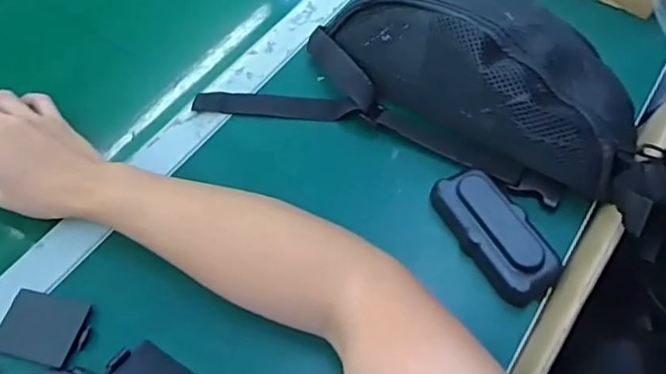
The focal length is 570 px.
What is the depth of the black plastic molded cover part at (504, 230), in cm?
42.8
